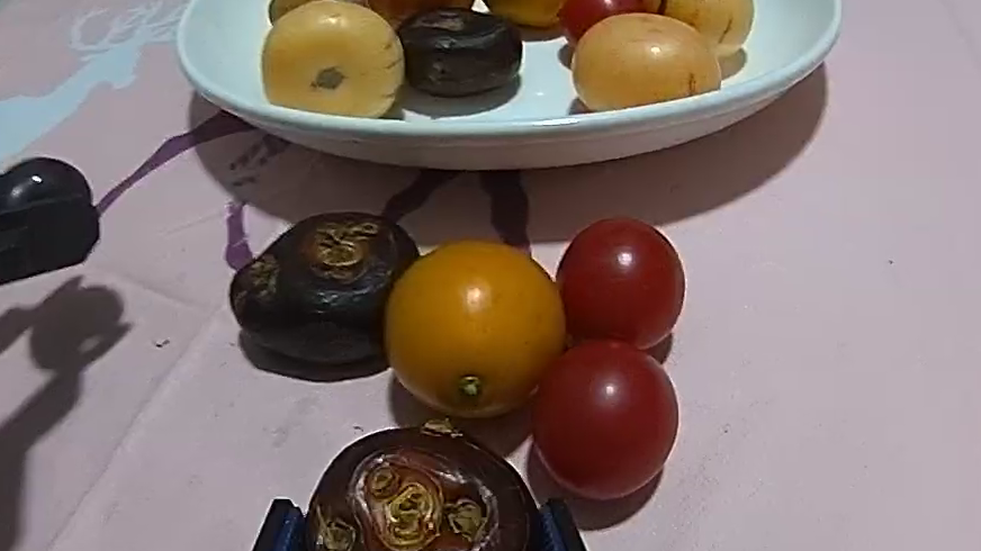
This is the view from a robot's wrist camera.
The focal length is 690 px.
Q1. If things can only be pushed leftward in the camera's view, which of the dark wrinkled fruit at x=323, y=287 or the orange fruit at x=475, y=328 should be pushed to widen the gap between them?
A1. The dark wrinkled fruit

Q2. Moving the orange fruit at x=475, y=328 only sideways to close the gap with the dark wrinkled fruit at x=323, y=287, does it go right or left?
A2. Left

